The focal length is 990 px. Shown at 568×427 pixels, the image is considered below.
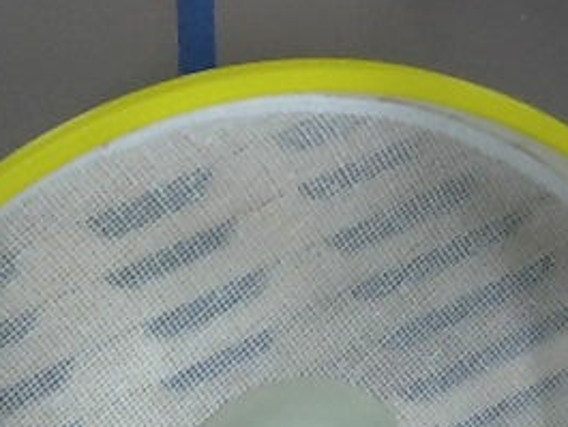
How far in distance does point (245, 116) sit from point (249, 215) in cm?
2.5

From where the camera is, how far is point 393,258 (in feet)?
0.821

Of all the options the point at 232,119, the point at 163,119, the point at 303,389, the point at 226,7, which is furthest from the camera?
the point at 226,7

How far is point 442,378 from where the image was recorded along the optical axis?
0.837 ft

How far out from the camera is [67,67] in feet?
0.828

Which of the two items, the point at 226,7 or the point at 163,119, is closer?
the point at 163,119

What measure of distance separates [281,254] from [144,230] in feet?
0.113

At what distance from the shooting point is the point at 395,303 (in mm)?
252

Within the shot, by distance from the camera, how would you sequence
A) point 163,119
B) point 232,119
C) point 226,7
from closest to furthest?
1. point 163,119
2. point 232,119
3. point 226,7

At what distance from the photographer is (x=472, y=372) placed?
25.6 centimetres

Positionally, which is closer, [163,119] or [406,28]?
[163,119]

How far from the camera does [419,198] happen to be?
248 mm

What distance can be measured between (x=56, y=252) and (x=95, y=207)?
14mm

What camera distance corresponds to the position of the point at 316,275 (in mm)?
248

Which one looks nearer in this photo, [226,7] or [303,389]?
[303,389]

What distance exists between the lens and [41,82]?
9.89 inches

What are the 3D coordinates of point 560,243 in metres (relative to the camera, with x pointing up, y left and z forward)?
(-0.008, -0.070, 0.252)

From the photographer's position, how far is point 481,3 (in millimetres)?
275

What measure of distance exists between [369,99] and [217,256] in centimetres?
5.5

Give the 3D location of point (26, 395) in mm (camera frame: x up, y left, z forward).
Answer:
(-44, 61, 235)

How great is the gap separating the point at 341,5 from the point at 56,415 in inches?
5.09

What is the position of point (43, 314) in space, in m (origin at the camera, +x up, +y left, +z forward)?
(-0.024, 0.057, 0.234)

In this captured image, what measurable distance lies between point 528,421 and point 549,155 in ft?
0.243
